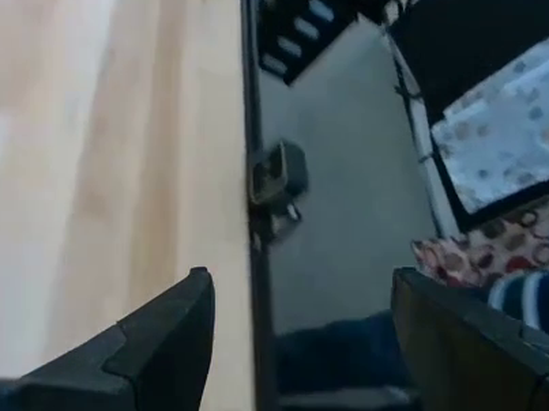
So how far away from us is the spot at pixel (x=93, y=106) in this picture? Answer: About 33.5 cm from the camera.
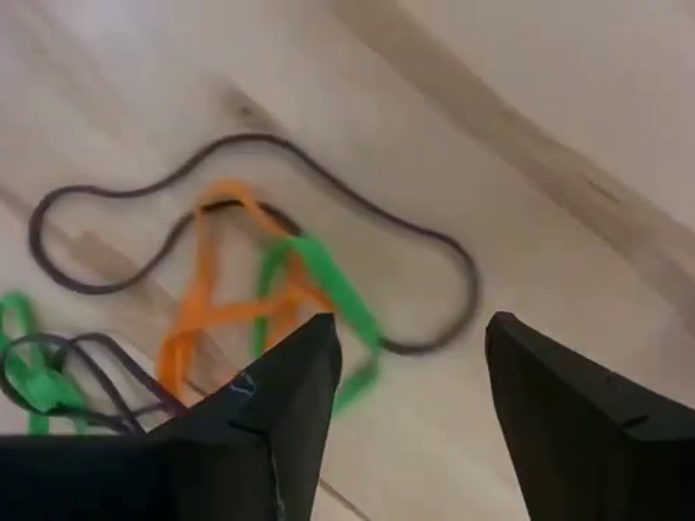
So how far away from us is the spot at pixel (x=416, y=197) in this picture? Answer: About 13.4 cm from the camera.
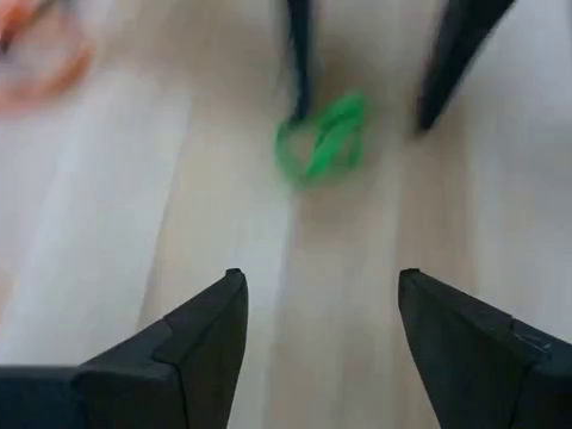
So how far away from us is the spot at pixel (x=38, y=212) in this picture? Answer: About 13.8 cm from the camera.
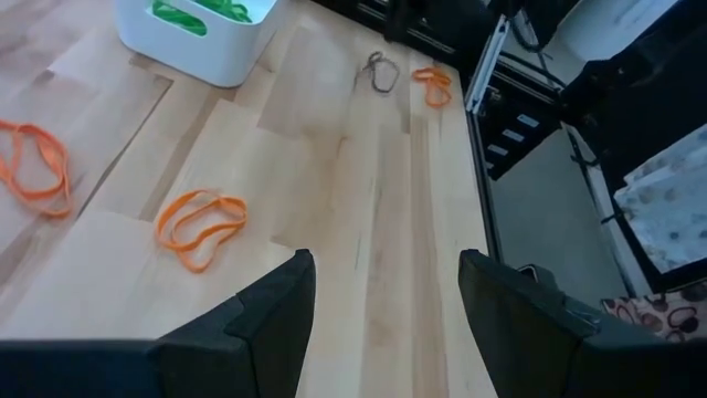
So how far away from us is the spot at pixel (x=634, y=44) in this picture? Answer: About 56.7 cm from the camera.
